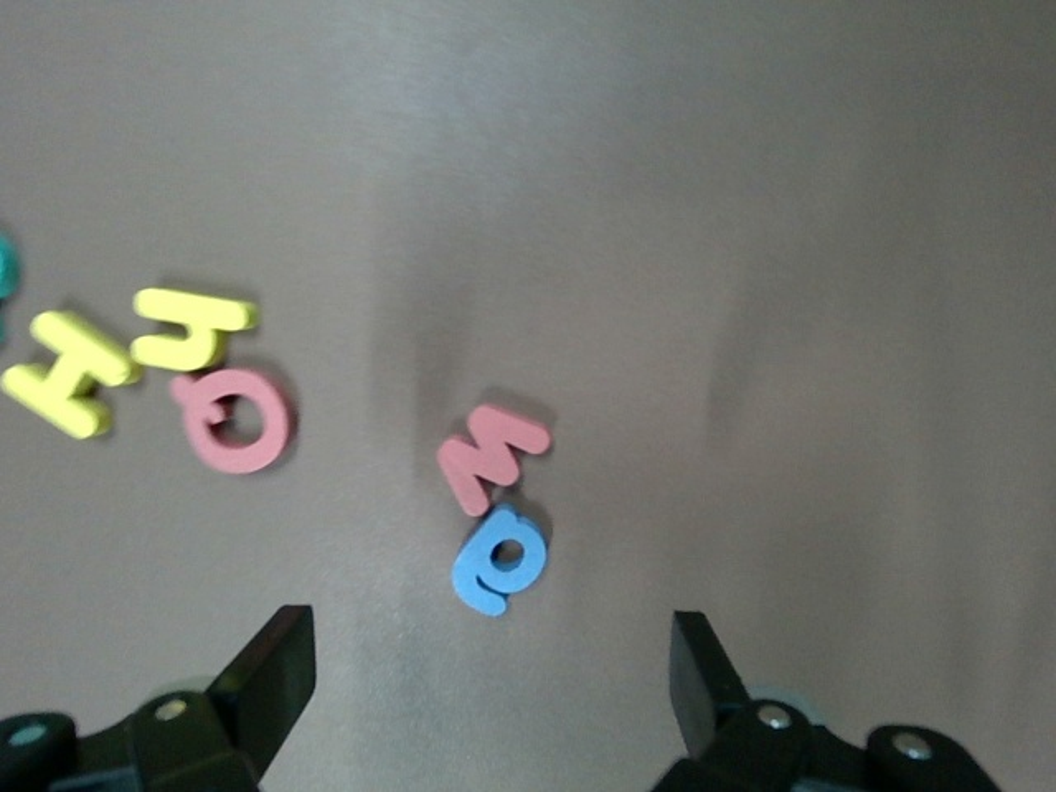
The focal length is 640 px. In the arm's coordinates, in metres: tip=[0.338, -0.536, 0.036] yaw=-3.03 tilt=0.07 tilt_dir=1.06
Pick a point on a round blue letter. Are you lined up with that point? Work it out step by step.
Round blue letter: pixel (500, 560)
Spot straight below the gripper: (505, 584)
Error right in the picture: about -0.001 m
Error up in the picture: about 0.006 m
Picture right, in the arm's axes = (cos(yaw), sin(yaw)) = (cos(-3.03), sin(-3.03)) = (-0.994, -0.111)
Picture up, in the arm's axes = (-sin(yaw), cos(yaw)) = (0.111, -0.994)
Move = error right * picture right + error up * picture up = -0.001 * (-0.994, -0.111) + 0.006 * (0.111, -0.994) = (0.002, -0.006) m
Target = tip + move = (0.338, -0.536) + (0.002, -0.006) = (0.340, -0.542) m
Distance to move = sqrt(0.002^2 + (-0.006)^2) = 0.006 m
Lined up (within 0.02 m)? 0.006 < 0.02, so yes
